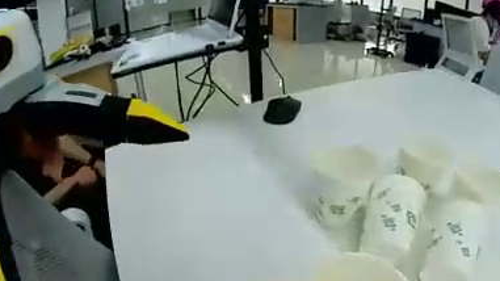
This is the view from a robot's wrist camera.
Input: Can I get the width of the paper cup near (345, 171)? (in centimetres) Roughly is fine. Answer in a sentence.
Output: The paper cup near (345, 171) has a width of 6 centimetres.
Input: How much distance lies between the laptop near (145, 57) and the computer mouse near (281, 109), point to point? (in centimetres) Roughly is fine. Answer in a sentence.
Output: Measured in 3D, the distance from the laptop near (145, 57) to the computer mouse near (281, 109) is 31 centimetres.
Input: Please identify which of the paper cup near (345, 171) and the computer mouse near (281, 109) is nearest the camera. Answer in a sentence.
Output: In the depth comparison of the paper cup near (345, 171) and the computer mouse near (281, 109), the closer one is the paper cup.
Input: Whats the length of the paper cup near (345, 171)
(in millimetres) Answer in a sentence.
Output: The longest measurement of the paper cup near (345, 171) is around 88 millimetres.
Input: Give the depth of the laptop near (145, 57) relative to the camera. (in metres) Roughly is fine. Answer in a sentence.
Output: In this image, the depth of the laptop near (145, 57) is roughly 0.48 metres.
